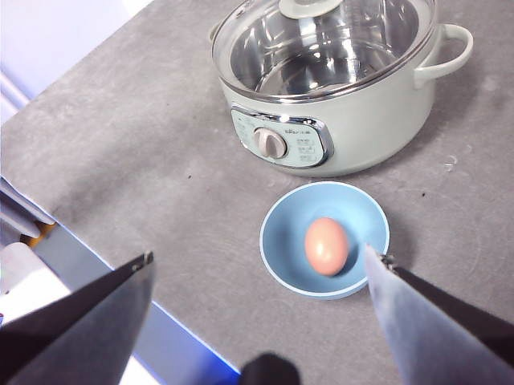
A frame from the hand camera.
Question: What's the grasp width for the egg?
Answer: Looks like 0.042 m.

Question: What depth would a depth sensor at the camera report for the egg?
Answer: The depth is 0.349 m.

